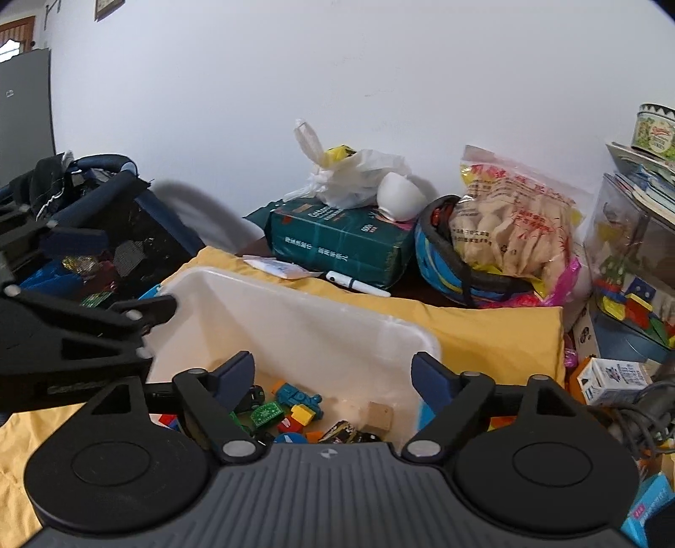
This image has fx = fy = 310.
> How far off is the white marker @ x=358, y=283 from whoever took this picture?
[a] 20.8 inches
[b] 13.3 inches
[a] 20.8 inches
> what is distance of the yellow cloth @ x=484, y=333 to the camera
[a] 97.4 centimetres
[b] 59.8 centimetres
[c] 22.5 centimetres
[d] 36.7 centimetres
[d] 36.7 centimetres
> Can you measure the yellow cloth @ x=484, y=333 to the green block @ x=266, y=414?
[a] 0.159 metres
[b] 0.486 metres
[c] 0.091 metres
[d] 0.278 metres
[d] 0.278 metres
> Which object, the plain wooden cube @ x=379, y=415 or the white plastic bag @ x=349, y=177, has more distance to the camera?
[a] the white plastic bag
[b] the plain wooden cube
[a] the white plastic bag
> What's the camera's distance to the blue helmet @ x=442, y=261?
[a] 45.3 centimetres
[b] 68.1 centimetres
[a] 45.3 centimetres
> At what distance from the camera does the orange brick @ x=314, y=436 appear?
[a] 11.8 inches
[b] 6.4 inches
[a] 11.8 inches
